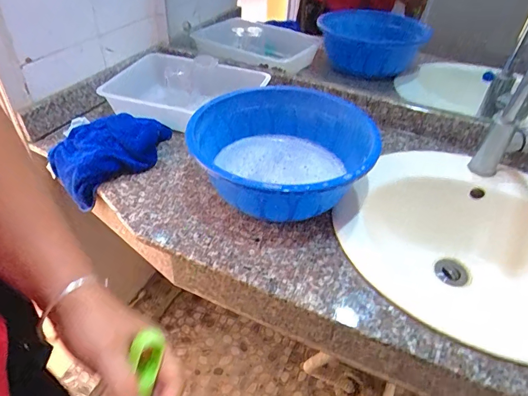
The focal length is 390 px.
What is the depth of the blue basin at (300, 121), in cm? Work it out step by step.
Opposite edges: (186, 146), (381, 146)
Actual size ≈ 33.6 cm
Size in pixels = 381 - 186 = 195 px
Distance = focal length × actual size / size in pixels = 390 × 33.6 / 195 = 67.2 cm
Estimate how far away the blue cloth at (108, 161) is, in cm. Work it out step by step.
Opposite edges: (69, 194), (168, 126)
Actual size ≈ 22.4 cm
Size in pixels = √((168 - 69)² + (194 - 126)²) = 120 px
Distance = focal length × actual size / size in pixels = 390 × 22.4 / 120 = 72.8 cm
